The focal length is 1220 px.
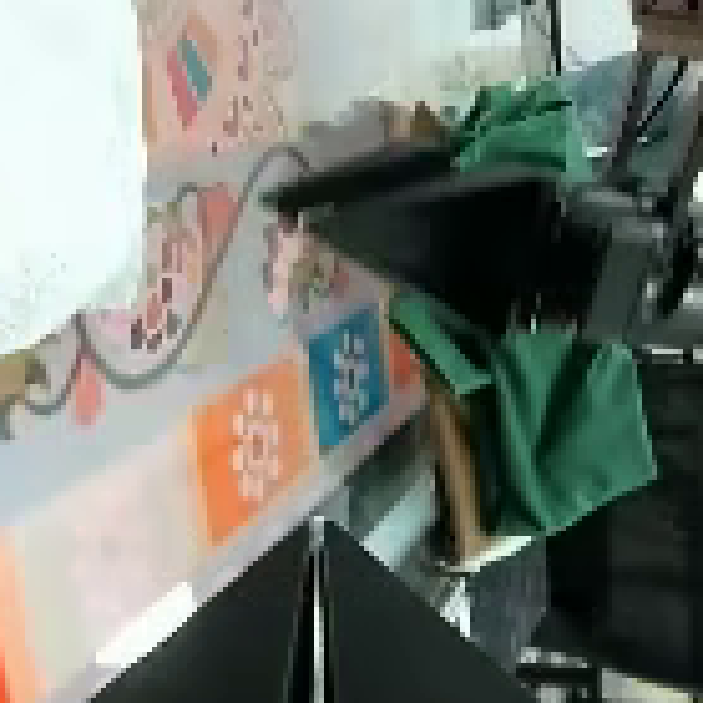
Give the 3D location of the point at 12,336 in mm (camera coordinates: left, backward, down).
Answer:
(124, -440, -6)

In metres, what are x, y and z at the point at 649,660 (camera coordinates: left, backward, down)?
(-0.426, -1.741, 0.442)

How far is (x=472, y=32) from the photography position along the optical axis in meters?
1.04

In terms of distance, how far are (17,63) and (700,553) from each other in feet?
4.76

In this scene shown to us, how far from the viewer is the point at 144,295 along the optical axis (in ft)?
1.80

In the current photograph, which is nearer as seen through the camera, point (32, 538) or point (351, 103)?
point (32, 538)

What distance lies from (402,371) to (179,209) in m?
0.33

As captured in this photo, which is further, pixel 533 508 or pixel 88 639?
pixel 533 508

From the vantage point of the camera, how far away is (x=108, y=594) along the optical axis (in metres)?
0.52

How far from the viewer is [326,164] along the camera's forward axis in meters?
0.74

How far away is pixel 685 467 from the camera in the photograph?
170.1 centimetres

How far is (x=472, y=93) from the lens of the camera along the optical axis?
1.04m

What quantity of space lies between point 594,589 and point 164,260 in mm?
1363

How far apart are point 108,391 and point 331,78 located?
12.04 inches

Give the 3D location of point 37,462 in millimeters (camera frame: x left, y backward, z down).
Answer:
(124, -476, 44)

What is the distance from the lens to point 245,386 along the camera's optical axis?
64.4cm

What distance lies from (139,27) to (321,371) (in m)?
0.26

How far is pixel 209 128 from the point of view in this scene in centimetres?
60.6

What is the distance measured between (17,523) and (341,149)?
1.248 ft

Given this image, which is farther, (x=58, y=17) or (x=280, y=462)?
(x=280, y=462)

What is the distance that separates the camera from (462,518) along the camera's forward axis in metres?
0.91

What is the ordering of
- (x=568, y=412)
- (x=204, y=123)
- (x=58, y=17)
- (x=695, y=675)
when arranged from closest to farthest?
(x=58, y=17), (x=204, y=123), (x=568, y=412), (x=695, y=675)

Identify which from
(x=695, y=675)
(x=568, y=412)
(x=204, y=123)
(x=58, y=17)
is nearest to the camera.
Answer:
(x=58, y=17)
